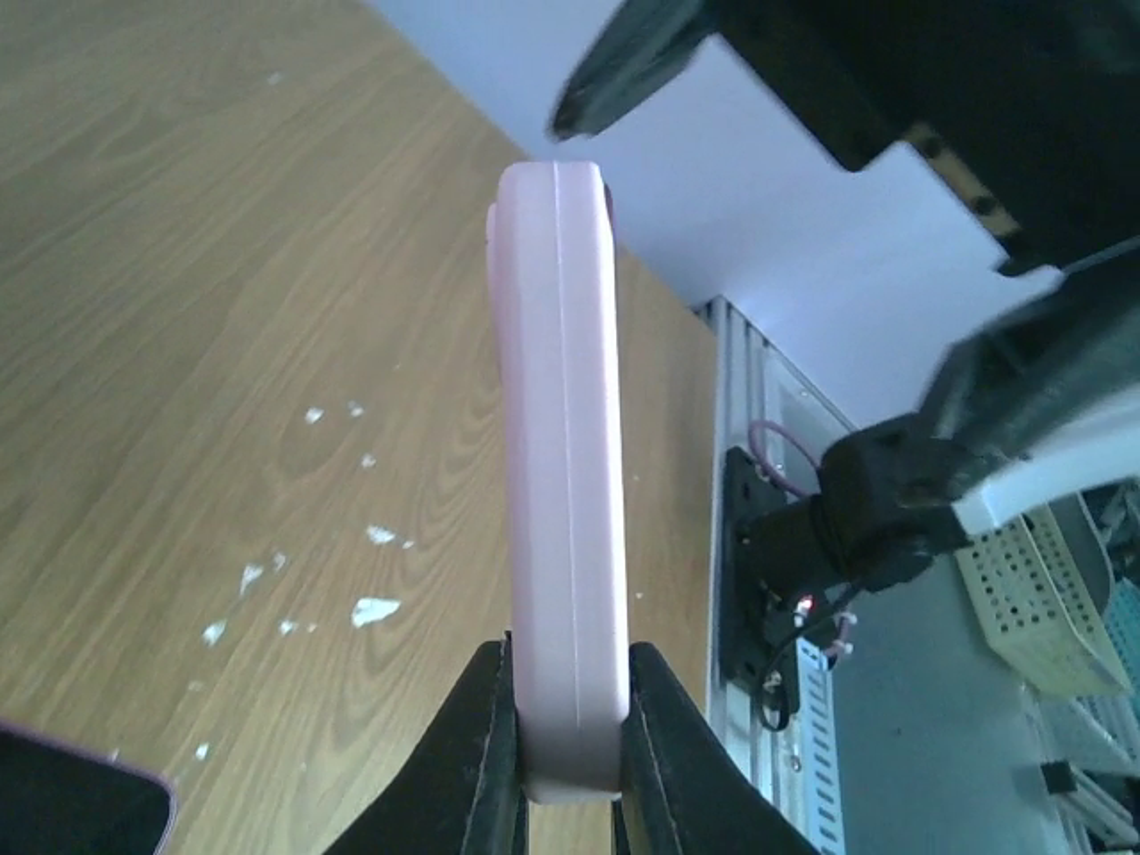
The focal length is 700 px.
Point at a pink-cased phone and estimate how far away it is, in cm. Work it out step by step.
Location: (547, 221)
Endpoints: (547, 163), (572, 800)
Apparent size = √((572 - 547)² + (800 - 163)²) = 637 px
True size ≈ 6.5 cm
Depth = focal length · true size / apparent size = 700 · 6.5 / 637 = 7.1 cm
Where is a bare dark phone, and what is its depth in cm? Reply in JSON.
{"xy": [68, 802], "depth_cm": 19.1}
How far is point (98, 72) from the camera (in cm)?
32.0
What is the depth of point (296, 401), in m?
0.311
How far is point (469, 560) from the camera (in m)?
0.335
